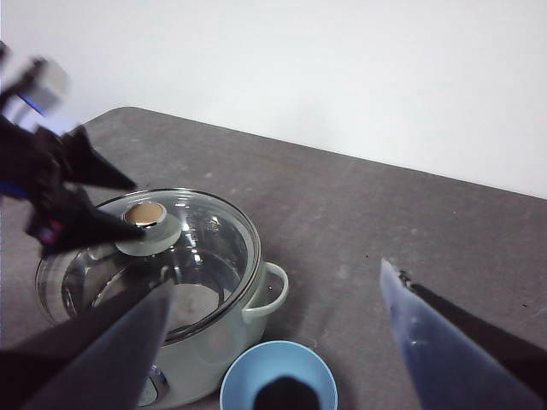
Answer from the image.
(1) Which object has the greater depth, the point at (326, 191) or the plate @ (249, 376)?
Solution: point at (326, 191)
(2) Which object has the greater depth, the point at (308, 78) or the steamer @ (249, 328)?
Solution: point at (308, 78)
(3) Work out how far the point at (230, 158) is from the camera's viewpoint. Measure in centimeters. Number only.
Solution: 84.8
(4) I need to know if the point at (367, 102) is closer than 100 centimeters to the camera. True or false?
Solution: true
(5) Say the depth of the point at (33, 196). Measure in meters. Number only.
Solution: 0.327
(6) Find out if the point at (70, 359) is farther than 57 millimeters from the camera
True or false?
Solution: true
